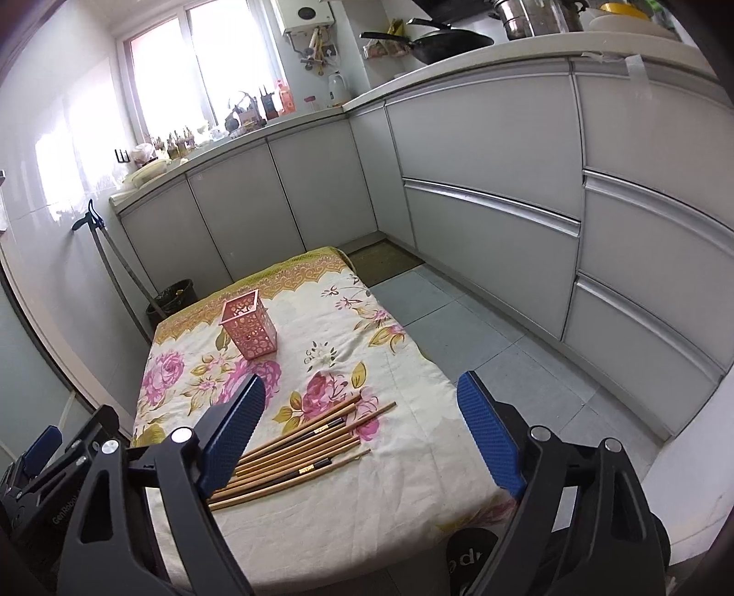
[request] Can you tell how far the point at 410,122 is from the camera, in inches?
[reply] I'd say 30.4 inches.
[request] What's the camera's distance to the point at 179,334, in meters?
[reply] 0.650 meters or so.
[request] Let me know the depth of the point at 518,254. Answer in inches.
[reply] 25.0 inches, roughly.
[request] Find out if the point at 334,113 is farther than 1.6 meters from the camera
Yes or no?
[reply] no
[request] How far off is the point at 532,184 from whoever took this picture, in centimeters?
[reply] About 48.9 centimeters.
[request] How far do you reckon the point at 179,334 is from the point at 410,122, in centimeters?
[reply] I get 94.4 centimeters.
